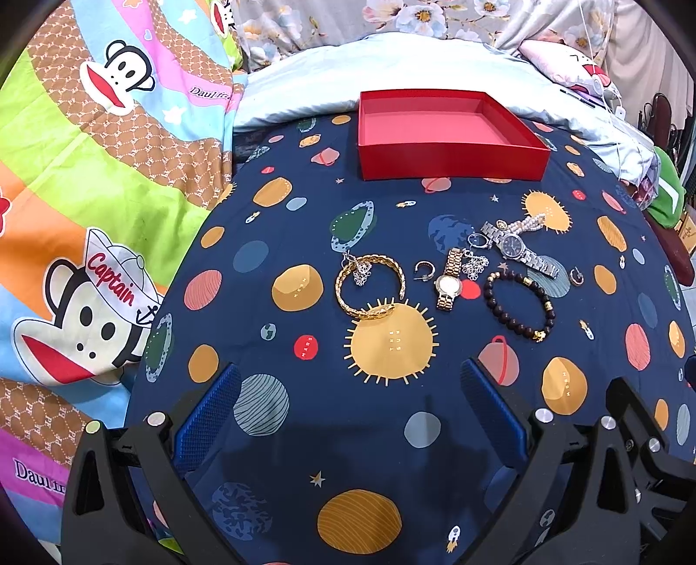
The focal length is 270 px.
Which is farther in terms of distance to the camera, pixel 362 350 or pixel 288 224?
pixel 288 224

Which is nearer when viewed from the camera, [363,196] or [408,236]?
[408,236]

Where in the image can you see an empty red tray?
[453, 162]

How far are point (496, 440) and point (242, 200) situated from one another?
0.358 m

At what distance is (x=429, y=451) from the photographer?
14.2 cm

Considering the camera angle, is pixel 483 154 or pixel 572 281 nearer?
pixel 572 281

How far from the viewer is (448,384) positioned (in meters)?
0.166

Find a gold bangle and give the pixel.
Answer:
(370, 284)

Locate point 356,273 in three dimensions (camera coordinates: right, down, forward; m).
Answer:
(0.007, -0.008, 0.229)

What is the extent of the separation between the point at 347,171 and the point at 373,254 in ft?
0.480

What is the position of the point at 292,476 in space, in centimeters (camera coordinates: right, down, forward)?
(-3.8, 13.1, 14.3)

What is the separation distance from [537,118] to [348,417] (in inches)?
24.27

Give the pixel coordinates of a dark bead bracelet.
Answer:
[520,303]

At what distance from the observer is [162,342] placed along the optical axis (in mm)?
218

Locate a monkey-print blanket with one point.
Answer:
(86, 196)

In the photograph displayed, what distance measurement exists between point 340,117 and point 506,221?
1.186 feet

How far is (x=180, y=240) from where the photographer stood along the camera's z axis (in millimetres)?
338

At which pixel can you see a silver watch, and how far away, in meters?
[513,250], 0.211 meters

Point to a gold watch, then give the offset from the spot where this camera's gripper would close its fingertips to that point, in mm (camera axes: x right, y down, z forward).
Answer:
[449, 284], offset (82, -33, 74)

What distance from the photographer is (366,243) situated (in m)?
0.247

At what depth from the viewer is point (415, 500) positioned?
0.124 meters

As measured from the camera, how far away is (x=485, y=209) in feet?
0.826

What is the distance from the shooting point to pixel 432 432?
0.149 metres
